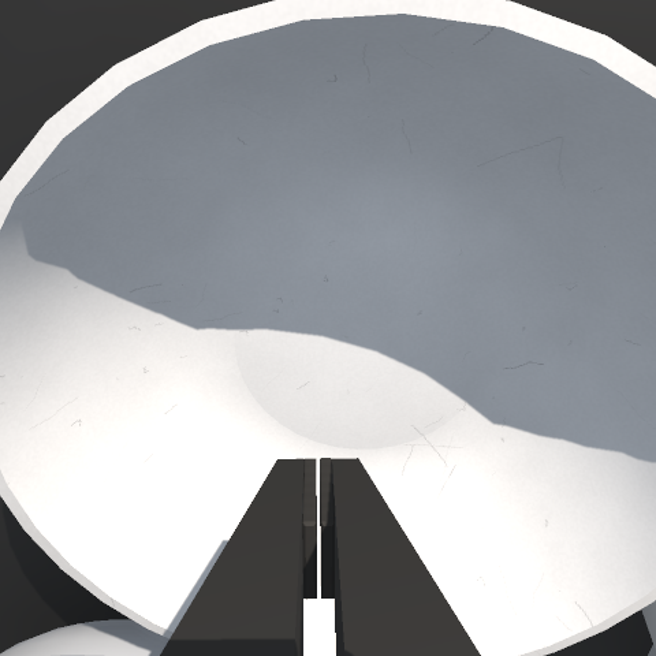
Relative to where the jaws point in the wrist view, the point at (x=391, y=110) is 2.7 inches up.
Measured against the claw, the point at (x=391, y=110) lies right.
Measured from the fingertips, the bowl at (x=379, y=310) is 1.9 inches away.
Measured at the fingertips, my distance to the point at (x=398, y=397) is 2.0 inches.
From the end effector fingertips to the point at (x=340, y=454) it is 2.1 inches.
